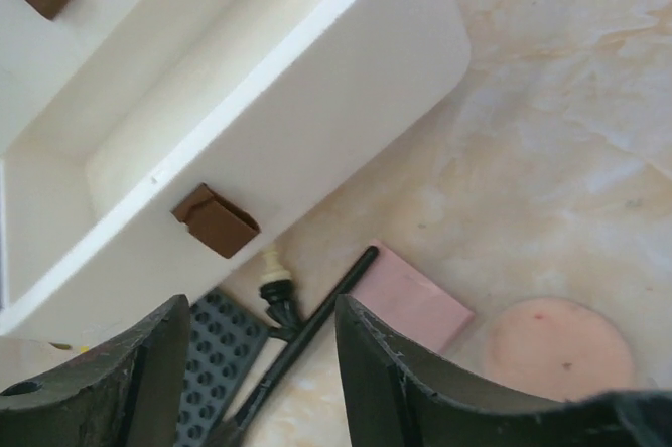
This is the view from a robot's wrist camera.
**Question:** Is the list [the peach puff near (562, 347), the black brush near (300, 342)] already sorted by image x from largest to smallest, with x growing rightward?
**Answer:** yes

**Question:** If the peach puff near (562, 347) tows the black brush near (300, 342) behind it, which way is the pair heading in the image, right or left?
**Answer:** right

